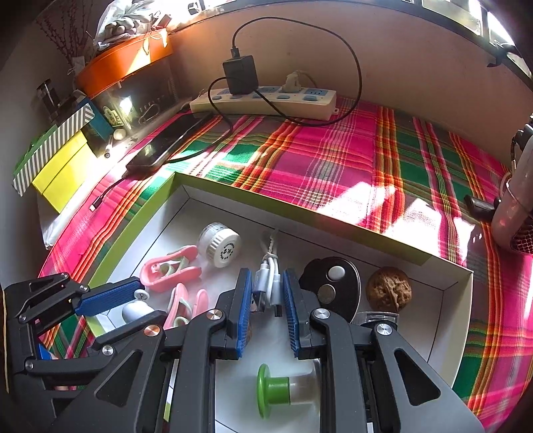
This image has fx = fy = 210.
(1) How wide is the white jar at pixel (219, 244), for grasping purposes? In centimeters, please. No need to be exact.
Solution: about 3 centimeters
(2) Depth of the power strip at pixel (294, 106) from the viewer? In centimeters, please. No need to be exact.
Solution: about 25 centimeters
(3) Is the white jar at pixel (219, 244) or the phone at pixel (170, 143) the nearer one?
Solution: the white jar
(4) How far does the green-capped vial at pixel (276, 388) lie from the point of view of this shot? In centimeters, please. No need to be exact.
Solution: about 7 centimeters
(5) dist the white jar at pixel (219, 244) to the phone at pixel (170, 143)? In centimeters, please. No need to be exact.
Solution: about 20 centimeters
